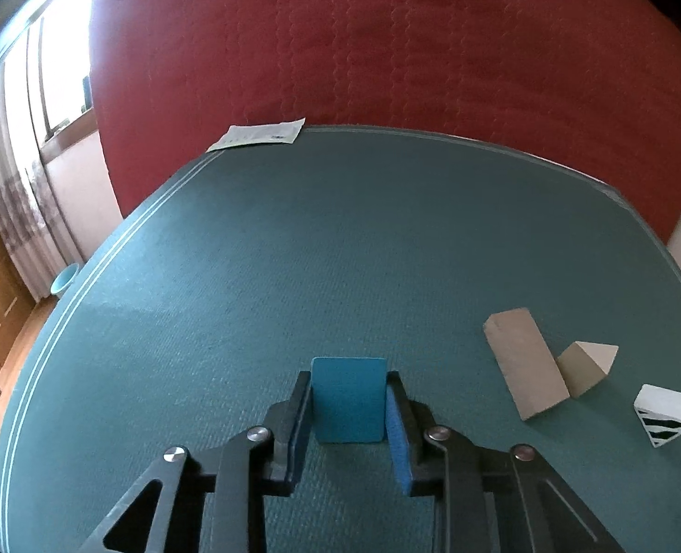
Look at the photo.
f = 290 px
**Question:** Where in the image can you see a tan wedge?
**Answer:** (583, 367)

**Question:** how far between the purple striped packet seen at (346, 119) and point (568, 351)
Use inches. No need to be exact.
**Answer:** I'd need a view that shows the purple striped packet, and this one doesn't.

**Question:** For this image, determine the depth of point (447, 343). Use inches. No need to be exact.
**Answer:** The depth is 5 inches.

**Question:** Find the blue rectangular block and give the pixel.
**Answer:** (349, 399)

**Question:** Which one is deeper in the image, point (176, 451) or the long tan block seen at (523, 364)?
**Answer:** The long tan block seen at (523, 364) is the farther one.

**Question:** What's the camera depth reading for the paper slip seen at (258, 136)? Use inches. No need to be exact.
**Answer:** The camera is 15 inches from the paper slip seen at (258, 136).

